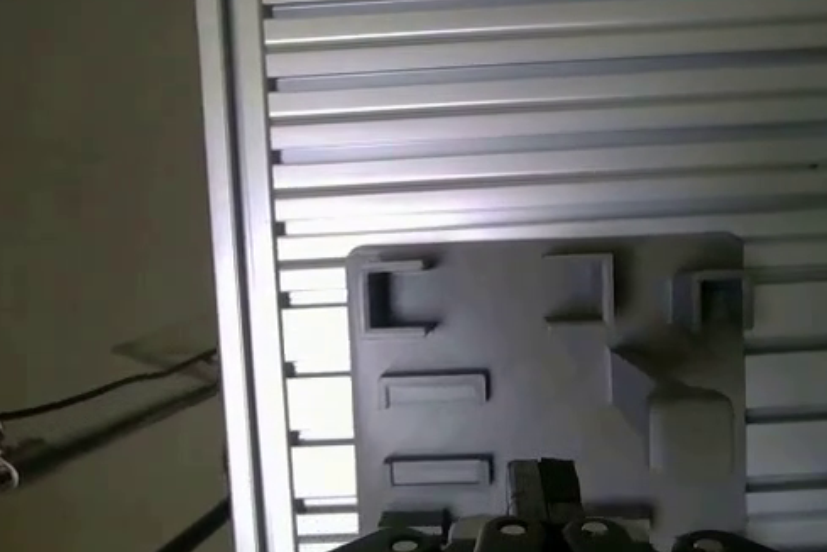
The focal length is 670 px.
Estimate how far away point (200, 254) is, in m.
1.169
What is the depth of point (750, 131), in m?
0.364
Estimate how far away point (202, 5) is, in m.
0.366
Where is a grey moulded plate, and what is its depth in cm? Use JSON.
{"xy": [536, 349], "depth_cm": 36.7}
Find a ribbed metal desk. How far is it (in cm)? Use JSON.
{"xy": [536, 95], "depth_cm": 36.5}
